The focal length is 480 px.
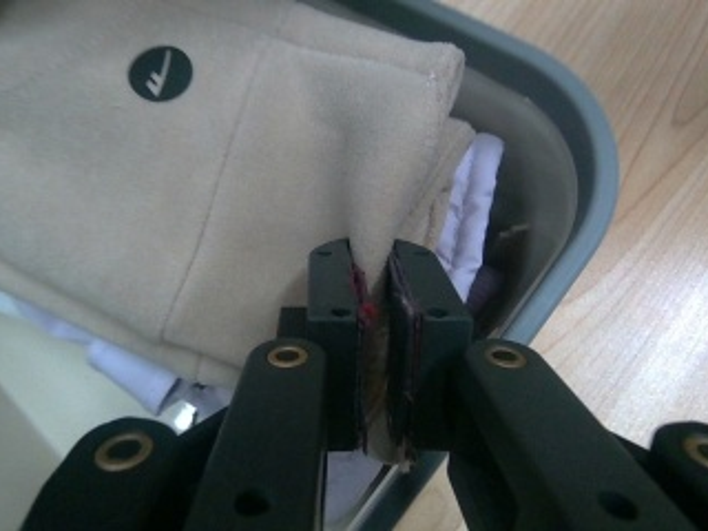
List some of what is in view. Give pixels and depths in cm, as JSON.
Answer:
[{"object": "beige garment", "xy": [186, 167], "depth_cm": 11.5}]

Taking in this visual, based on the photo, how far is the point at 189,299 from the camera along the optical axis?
10.6 centimetres

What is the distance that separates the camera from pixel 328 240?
0.105 meters

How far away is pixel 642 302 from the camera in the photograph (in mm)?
179

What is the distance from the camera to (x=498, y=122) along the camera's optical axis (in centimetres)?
11.7

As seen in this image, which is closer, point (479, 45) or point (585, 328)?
point (479, 45)

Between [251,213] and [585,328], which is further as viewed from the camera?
[585,328]

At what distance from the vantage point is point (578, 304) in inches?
7.14

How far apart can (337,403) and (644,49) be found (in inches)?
8.41

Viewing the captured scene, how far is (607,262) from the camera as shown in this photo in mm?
185

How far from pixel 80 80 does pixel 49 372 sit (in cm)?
13.5

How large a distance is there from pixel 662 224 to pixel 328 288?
158 mm

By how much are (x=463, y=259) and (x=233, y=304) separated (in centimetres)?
5.1

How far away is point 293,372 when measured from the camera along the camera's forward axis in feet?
0.221

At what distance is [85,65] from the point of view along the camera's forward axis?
125 millimetres

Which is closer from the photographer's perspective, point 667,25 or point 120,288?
point 120,288

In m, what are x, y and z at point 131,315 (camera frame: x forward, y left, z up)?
(0.110, 0.052, -0.012)

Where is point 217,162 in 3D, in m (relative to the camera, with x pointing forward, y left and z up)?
(0.112, 0.032, 0.024)
